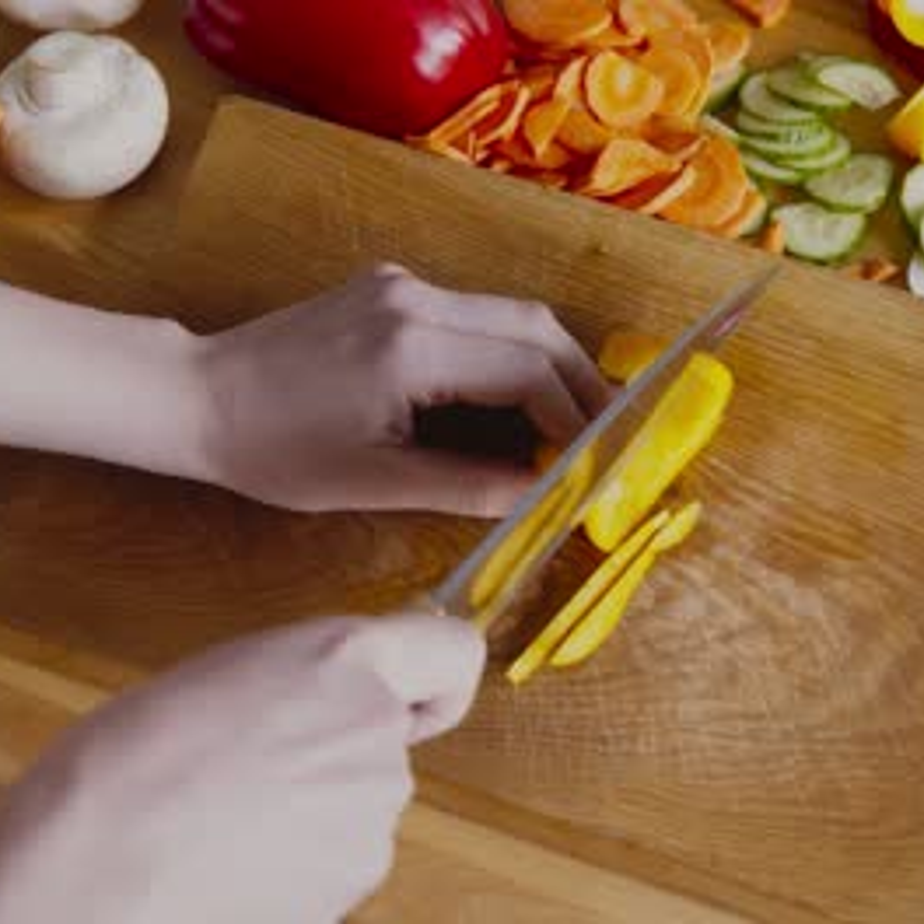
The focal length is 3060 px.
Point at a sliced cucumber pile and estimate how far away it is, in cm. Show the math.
Location: (813, 148)
Endpoints: (789, 61), (841, 260)
Size in pixels = √((841 − 789)² + (260 − 61)²) = 206 px
True size ≈ 8.4 cm
Depth = focal length × true size / size in pixels = 3060 × 8.4 / 206 = 124.8 cm
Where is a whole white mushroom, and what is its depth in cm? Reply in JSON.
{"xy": [78, 113], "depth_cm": 121.1}
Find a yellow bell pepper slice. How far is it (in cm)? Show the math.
Location: (659, 449)
Endpoints: (596, 547), (722, 365)
Size in pixels = √((722 − 596)² + (547 − 365)²) = 221 px
True size ≈ 8.0 cm
Depth = focal length × true size / size in pixels = 3060 × 8.0 / 221 = 110.8 cm
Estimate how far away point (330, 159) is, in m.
1.204
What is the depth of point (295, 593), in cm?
112.8
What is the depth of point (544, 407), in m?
1.111
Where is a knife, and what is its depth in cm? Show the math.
Location: (579, 474)
Endpoints: (453, 614), (775, 267)
Size in pixels = √((775 − 453)² + (614 − 267)²) = 473 px
True size ≈ 16.2 cm
Depth = focal length × true size / size in pixels = 3060 × 16.2 / 473 = 104.8 cm
